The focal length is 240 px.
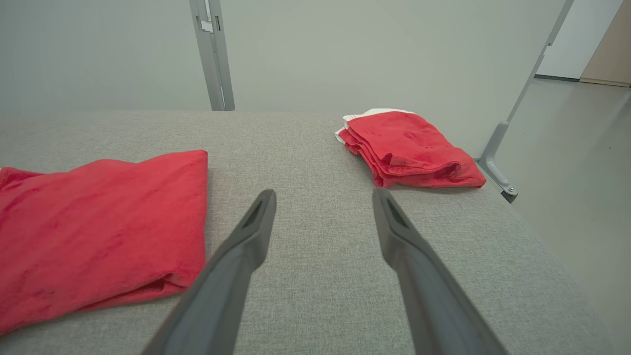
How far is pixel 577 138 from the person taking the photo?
202.4 centimetres

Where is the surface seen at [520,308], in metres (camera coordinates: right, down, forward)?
(0.183, 0.117, 0.207)

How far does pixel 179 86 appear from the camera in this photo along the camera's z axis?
0.686 metres

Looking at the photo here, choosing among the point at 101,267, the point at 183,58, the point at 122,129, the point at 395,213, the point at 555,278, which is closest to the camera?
the point at 395,213

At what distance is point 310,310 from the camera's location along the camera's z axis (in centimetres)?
19.0

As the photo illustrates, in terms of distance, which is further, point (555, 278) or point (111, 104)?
point (111, 104)

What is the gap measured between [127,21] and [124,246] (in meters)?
0.660

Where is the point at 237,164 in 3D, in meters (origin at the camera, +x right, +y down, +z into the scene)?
(-0.098, -0.016, 0.313)

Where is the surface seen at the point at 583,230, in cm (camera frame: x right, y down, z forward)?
(145.0, 28.9, 123.0)

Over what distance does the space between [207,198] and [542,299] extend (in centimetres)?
34.4

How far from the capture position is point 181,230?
0.208 metres

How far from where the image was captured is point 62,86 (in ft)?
2.131

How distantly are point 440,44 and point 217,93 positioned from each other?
66.2 cm

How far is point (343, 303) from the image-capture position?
0.195m

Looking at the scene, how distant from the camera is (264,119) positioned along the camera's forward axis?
0.429 m

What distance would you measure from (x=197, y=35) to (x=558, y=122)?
10.367 ft

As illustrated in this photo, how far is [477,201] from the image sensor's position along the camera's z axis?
1.001 ft

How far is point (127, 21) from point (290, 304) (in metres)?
0.761

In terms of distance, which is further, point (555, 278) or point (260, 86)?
point (260, 86)

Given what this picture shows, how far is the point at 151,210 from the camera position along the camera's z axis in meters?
0.218

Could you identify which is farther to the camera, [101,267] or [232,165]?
[232,165]

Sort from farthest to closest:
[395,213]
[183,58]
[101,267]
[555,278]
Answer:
[183,58] → [555,278] → [101,267] → [395,213]

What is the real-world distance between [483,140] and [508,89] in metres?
0.204
